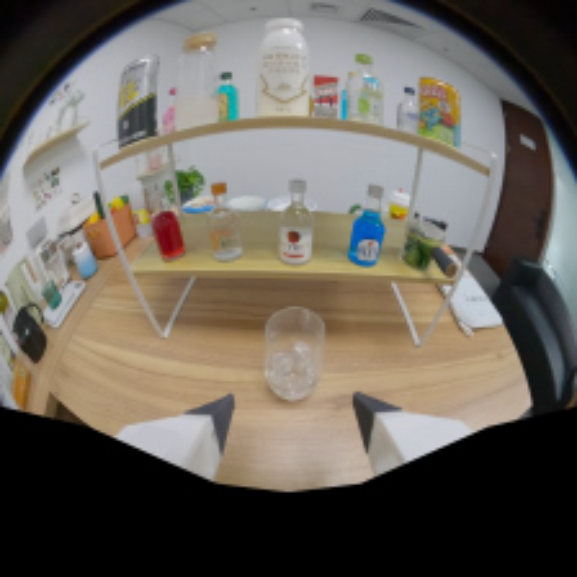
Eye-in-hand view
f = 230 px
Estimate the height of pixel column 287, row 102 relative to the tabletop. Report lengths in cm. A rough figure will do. 35 cm
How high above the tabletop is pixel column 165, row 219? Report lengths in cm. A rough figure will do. 22 cm
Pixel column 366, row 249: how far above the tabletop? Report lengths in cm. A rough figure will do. 19 cm
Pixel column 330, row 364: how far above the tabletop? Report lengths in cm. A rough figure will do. 0 cm
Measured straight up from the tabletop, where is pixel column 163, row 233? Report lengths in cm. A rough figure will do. 20 cm
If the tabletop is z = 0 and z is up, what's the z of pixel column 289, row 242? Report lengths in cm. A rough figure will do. 19 cm
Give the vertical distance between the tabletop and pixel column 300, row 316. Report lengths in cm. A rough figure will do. 13 cm
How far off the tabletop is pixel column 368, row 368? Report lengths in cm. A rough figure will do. 0 cm
